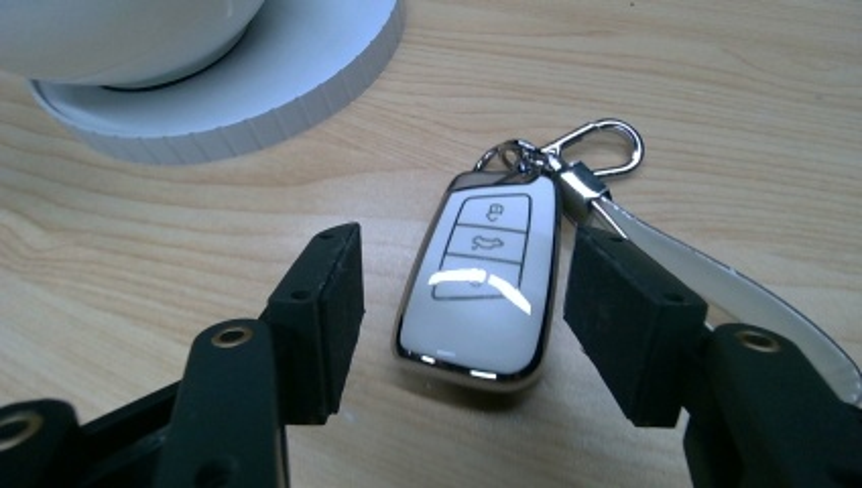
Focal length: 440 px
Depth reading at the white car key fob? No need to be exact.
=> Roughly 11 centimetres
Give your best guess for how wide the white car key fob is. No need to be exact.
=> Roughly 4 centimetres
